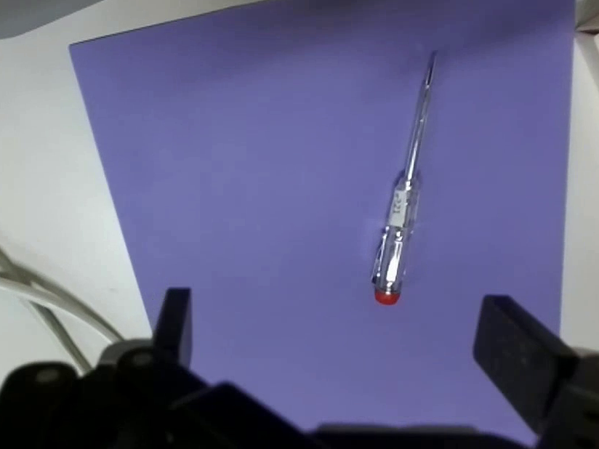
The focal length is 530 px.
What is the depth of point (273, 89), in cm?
29.2
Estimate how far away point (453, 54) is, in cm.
27.7
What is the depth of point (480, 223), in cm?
31.3
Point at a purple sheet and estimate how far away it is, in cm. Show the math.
Location: (249, 99)
Endpoints: (111, 193), (564, 213)
Apparent size = √((564 - 111)² + (213 - 193)²) = 453 px
Actual size ≈ 26.5 cm
Depth = focal length × actual size / apparent size = 530 × 26.5 / 453 = 31.0 cm
